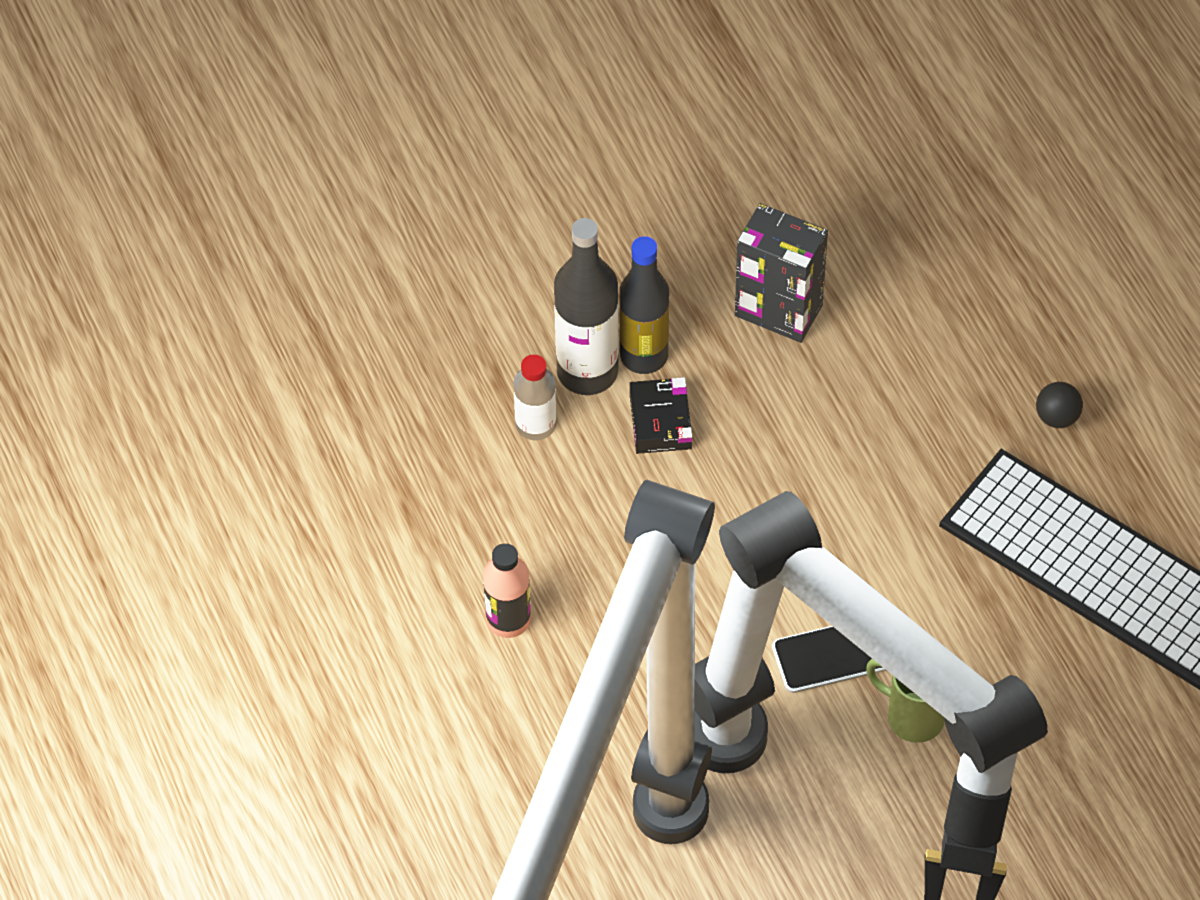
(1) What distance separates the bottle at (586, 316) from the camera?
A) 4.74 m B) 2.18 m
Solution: A) 4.74 m
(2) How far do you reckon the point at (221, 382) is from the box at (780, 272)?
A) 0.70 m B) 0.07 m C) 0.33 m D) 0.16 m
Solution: A) 0.70 m
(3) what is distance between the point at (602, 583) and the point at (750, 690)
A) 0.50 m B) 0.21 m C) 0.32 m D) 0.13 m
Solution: C) 0.32 m
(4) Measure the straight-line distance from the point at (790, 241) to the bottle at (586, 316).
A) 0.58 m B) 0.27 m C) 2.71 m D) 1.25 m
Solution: B) 0.27 m
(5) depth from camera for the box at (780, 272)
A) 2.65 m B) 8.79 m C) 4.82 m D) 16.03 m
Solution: C) 4.82 m
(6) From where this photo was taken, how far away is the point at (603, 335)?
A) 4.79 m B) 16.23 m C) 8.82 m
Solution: A) 4.79 m
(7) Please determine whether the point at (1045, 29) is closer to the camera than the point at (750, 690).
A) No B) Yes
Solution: A) No
